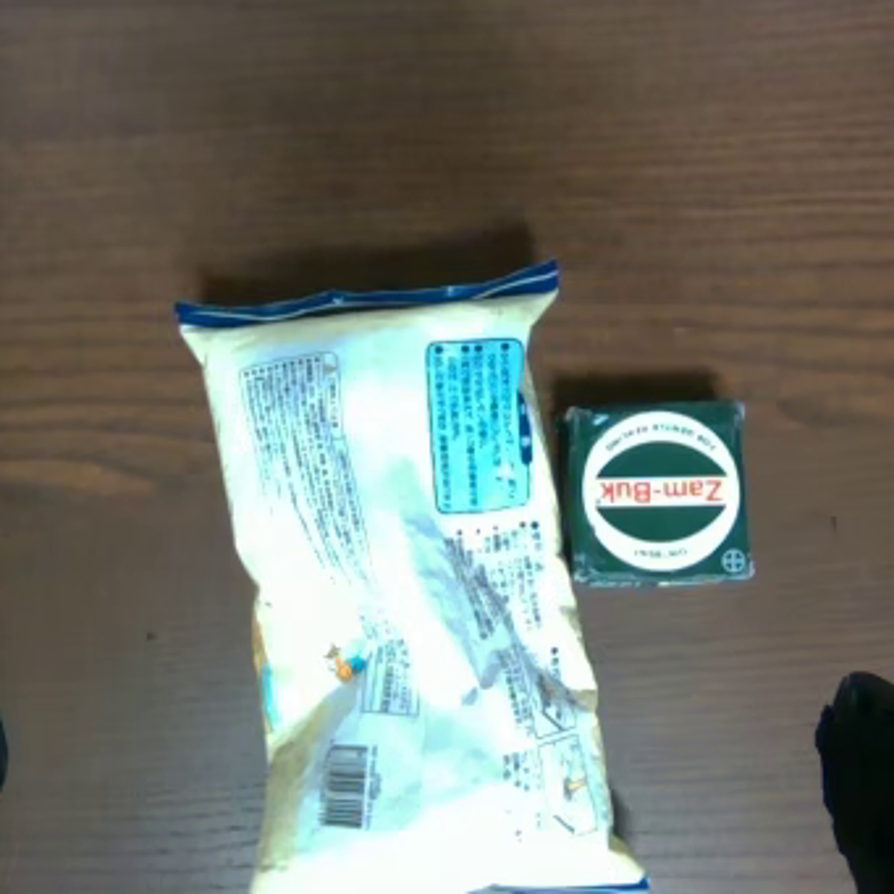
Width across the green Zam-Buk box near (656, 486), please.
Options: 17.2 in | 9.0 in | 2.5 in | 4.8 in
2.5 in
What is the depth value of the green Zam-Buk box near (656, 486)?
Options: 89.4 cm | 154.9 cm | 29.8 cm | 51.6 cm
29.8 cm
